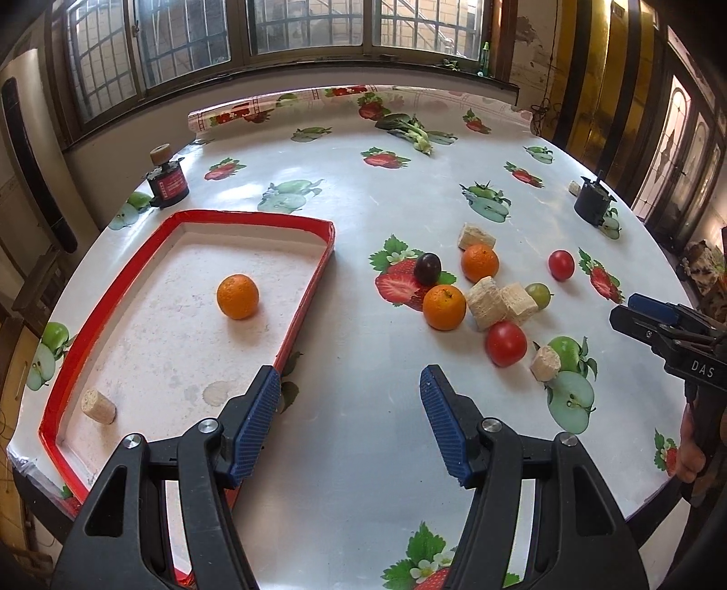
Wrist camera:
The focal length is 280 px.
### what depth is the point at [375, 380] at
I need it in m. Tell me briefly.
Along the camera's viewing axis, the point at [375, 380] is 0.188 m out.

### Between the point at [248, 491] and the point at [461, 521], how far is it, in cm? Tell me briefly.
As the crow flies, the point at [461, 521] to the point at [248, 491] is 13.5 cm.

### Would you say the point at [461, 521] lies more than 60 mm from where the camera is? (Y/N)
Y

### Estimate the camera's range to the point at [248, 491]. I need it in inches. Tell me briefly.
Looking through the camera, the point at [248, 491] is about 5.4 in away.

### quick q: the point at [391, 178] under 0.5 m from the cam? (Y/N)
Y

